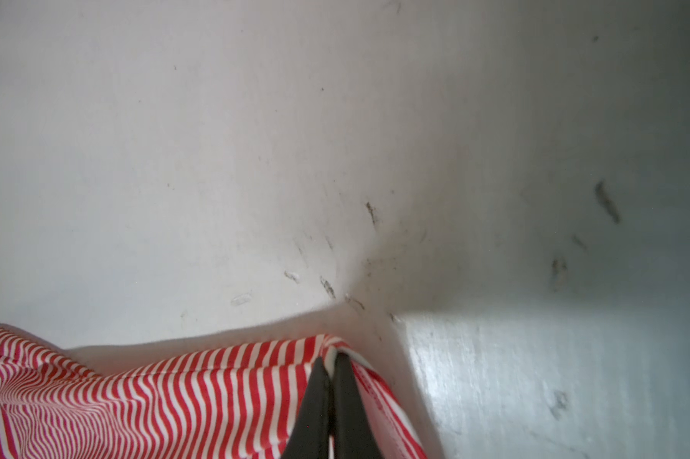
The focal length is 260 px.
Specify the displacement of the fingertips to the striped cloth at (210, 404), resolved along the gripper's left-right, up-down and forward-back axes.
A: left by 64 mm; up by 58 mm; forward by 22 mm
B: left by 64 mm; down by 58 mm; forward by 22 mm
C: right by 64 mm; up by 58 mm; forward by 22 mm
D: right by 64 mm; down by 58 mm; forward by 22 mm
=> B: left by 64 mm; down by 58 mm; forward by 22 mm
